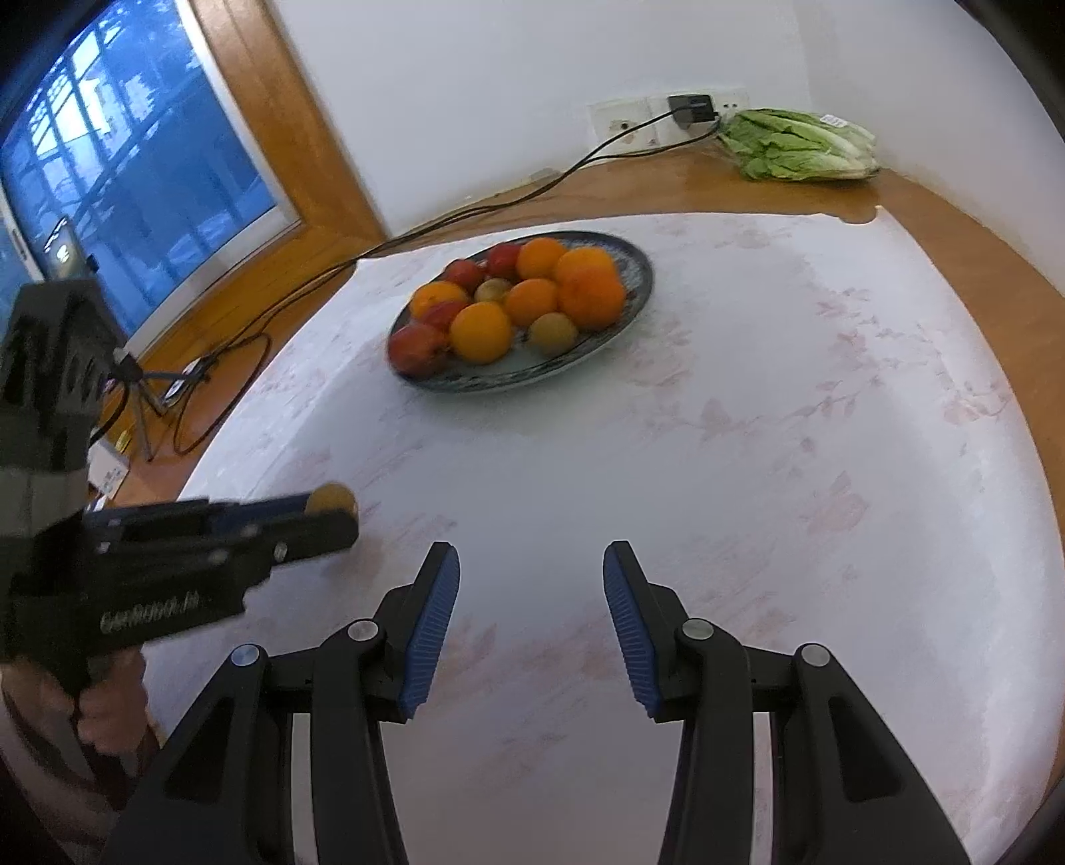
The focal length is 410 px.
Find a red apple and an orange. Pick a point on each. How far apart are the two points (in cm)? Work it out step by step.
Red apple: pixel (416, 346), depth ≈ 20.8 cm
Orange: pixel (482, 331), depth ≈ 21.1 cm
Gap in the image plane ≈ 3.6 cm
Depth gap = 21.1 - 20.8 = 0.3 cm
Straight-line distance = sqrt(gap in the image plane^2 + depth gap^2) = sqrt(3.6^2 + 0.3^2) = 3.6 cm
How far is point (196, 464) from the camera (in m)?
0.316
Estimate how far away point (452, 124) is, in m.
0.413
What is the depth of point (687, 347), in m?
0.201
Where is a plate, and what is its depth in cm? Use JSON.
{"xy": [516, 364], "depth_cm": 22.2}
